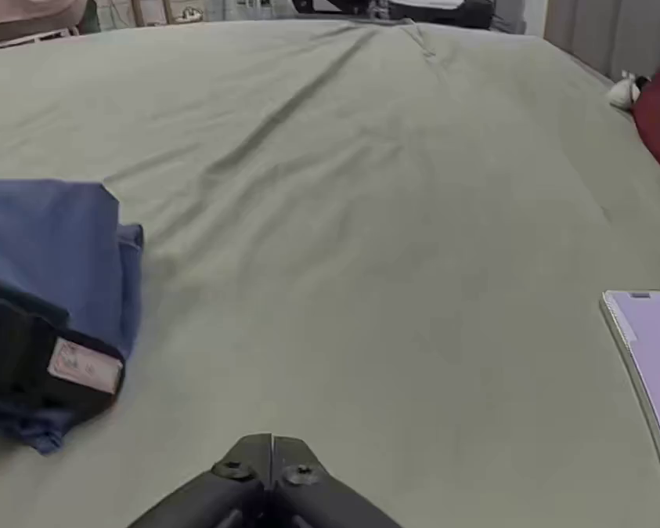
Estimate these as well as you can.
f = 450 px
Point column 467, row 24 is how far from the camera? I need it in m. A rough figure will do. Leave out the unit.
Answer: 2.55
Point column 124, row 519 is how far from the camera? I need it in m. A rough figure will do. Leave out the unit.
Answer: 0.17
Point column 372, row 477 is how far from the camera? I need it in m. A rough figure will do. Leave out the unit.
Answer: 0.20
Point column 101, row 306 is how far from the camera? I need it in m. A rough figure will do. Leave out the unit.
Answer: 0.23
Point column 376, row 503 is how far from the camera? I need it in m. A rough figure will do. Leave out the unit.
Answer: 0.19
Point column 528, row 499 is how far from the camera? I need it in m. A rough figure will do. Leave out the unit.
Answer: 0.19
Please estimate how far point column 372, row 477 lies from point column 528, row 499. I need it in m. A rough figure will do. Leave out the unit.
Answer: 0.08
